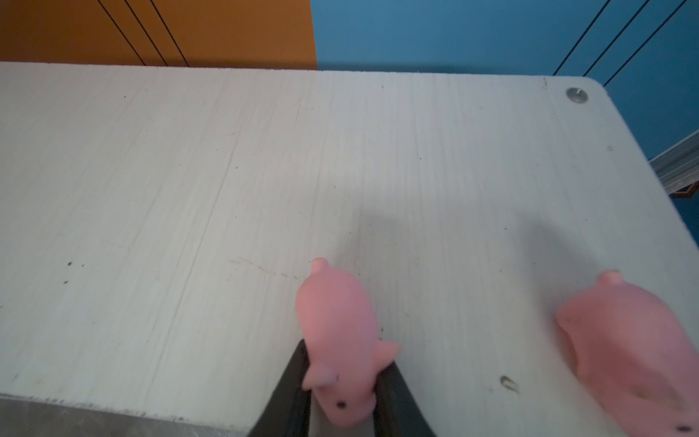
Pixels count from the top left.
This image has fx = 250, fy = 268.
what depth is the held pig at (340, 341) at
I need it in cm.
~7.8 centimeters
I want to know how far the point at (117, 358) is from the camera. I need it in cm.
~10.2 centimeters
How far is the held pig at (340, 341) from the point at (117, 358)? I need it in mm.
~98 millimeters
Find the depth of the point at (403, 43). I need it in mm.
~316 millimeters
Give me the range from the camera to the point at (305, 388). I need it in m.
~0.073 meters
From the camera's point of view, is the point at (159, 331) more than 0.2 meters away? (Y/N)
N
